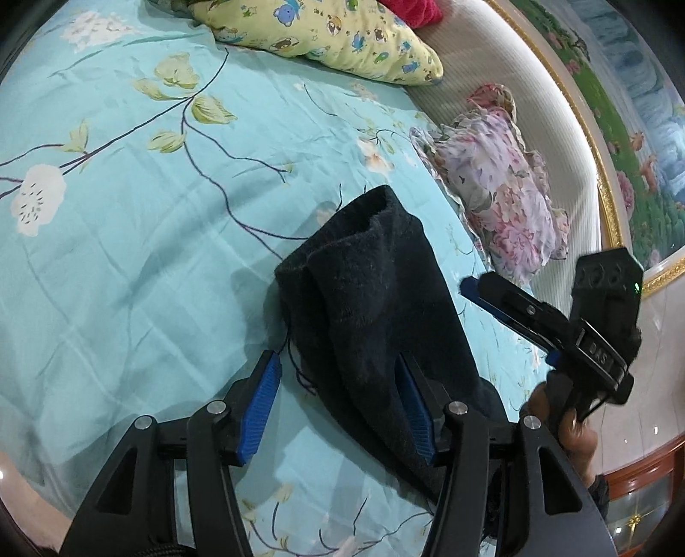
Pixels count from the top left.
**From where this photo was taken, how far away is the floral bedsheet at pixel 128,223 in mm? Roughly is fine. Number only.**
79

